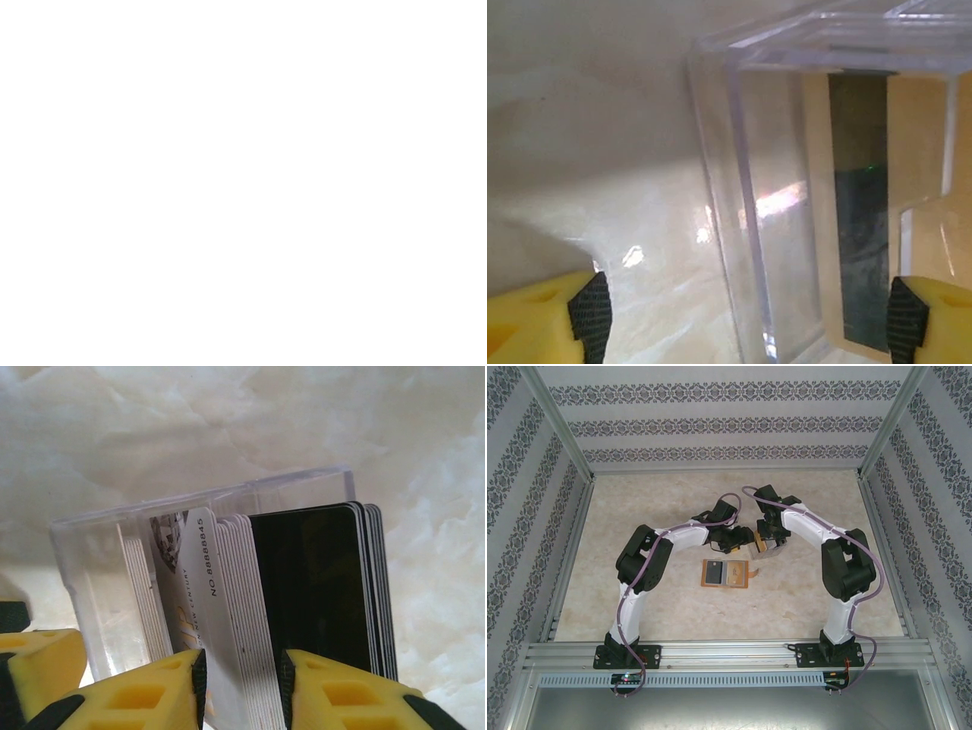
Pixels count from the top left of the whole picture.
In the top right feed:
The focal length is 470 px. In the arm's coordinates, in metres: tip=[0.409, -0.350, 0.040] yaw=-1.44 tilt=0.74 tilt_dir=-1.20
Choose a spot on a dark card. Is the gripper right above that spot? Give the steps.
Dark card: at (858, 194)
Where the gripper would land: (690, 255)
Offset right in the picture ~ 0.035 m
Offset up in the picture ~ 0.013 m
Picture right, in the arm's axes = (cos(yaw), sin(yaw)) = (cos(-1.44), sin(-1.44)) = (0.130, -0.991)
Picture up, in the arm's axes = (-sin(yaw), cos(yaw)) = (0.991, 0.130)
Move = offset right * picture right + offset up * picture up = 0.035 * (0.130, -0.991) + 0.013 * (0.991, 0.130) = (0.017, -0.033) m
Target = tip + move = (0.409, -0.350) + (0.017, -0.033) = (0.426, -0.383) m
Length of the move = sqrt(0.017**2 + (-0.033)**2) = 0.037 m
Lined up (within 0.02 m)? 0.037 >= 0.02, so no
